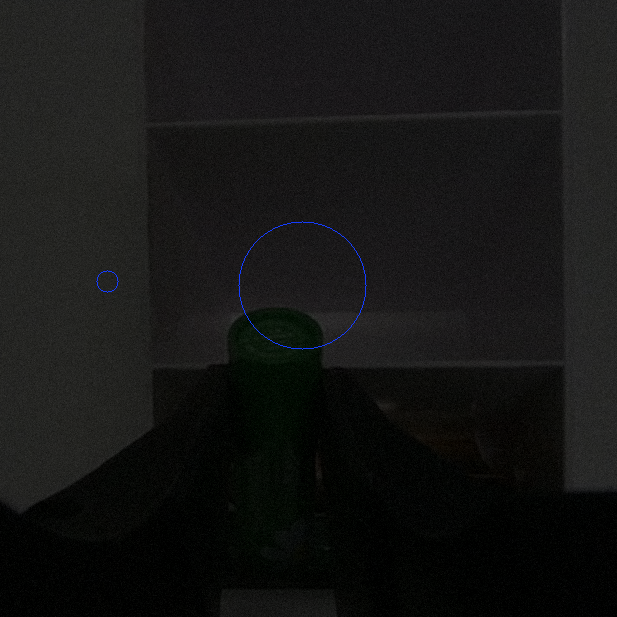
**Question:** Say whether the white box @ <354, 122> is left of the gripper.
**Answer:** no

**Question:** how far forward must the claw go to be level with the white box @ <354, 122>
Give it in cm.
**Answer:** 4.4 centimetres

